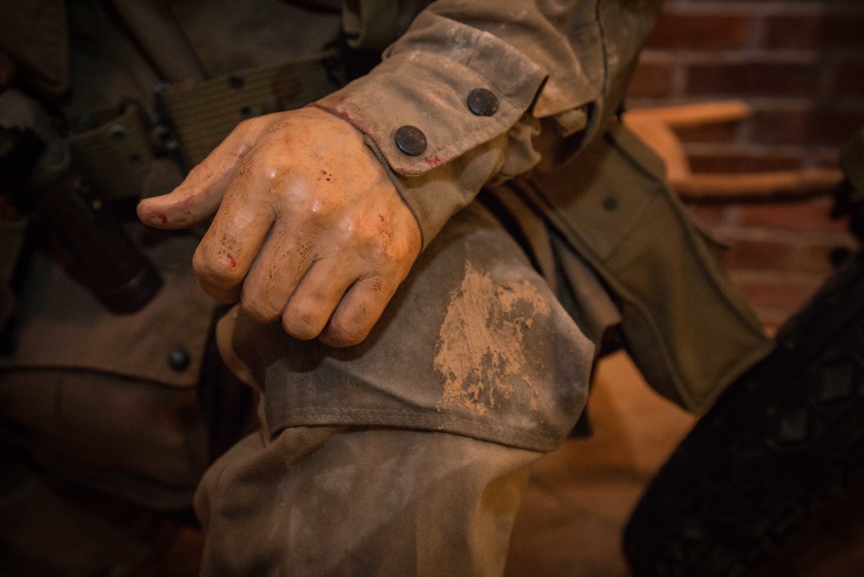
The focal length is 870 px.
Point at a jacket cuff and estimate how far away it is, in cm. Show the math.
Location: (444, 118)
Endpoints: (384, 164), (524, 55)
Size in the image = √((524 − 384)² + (164 − 55)²) = 177 px
Actual size ≈ 8.0 cm
Depth = focal length × actual size ÷ size in the image = 870 × 8.0 ÷ 177 = 39.3 cm
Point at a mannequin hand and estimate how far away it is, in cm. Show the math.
Location: (296, 225)
Endpoints: (195, 168), (397, 285)
Size in the image = √((397 − 195)² + (285 − 168)²) = 233 px
Actual size ≈ 9.6 cm
Depth = focal length × actual size ÷ size in the image = 870 × 9.6 ÷ 233 = 35.8 cm
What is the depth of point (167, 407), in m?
0.52
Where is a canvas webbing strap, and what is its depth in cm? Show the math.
Location: (196, 119)
Endpoints: (79, 169), (333, 60)
Size in the image = √((333 − 79)² + (169 − 60)²) = 276 px
Actual size ≈ 15.5 cm
Depth = focal length × actual size ÷ size in the image = 870 × 15.5 ÷ 276 = 48.9 cm
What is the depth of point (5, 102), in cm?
48.2
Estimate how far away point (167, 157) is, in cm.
51.0
